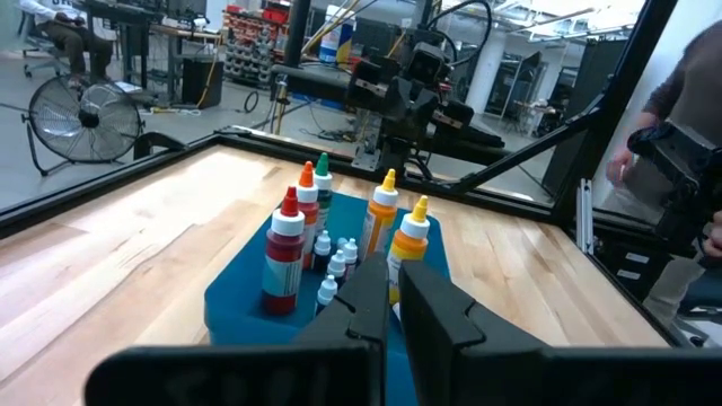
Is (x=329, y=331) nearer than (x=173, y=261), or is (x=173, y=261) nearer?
(x=329, y=331)

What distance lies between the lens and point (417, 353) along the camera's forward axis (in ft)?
0.27

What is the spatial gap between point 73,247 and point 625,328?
0.60 meters

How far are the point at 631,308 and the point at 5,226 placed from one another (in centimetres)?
73.7

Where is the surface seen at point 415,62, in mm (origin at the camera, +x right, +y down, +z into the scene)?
(72, -203, 511)

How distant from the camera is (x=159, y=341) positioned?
28.6 cm

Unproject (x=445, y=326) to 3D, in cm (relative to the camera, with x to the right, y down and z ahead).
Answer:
(1.5, 2.1, 6.6)

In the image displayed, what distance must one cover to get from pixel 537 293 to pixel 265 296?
33.1 centimetres

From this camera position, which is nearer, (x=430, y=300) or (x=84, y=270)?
(x=430, y=300)

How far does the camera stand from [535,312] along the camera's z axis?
418mm

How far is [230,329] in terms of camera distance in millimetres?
255

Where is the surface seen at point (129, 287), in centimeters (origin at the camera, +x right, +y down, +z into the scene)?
(-21.1, 7.1, 32.5)

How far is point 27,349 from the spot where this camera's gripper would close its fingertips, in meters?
0.30

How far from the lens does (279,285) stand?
0.32m

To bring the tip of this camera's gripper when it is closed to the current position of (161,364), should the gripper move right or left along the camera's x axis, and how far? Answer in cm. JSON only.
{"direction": "left", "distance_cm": 2.9}

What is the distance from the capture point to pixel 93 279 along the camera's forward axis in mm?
324

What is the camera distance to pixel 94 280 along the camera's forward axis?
1.059 feet

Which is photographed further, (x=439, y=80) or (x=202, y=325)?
(x=439, y=80)

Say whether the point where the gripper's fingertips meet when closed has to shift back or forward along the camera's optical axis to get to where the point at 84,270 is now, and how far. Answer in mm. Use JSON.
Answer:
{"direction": "forward", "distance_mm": 221}

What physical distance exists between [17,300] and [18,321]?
1.01 inches

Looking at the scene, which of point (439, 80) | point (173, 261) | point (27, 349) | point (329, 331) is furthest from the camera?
point (439, 80)

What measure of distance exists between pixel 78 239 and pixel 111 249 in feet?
0.12

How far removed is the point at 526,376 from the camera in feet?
0.14

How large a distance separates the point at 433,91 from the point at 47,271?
48.5 centimetres

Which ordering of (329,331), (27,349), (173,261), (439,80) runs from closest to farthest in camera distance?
(329,331) → (27,349) → (173,261) → (439,80)

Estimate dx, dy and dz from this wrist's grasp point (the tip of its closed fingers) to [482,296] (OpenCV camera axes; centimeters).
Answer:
(12.9, 8.5, 32.0)

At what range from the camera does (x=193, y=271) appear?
1.190ft
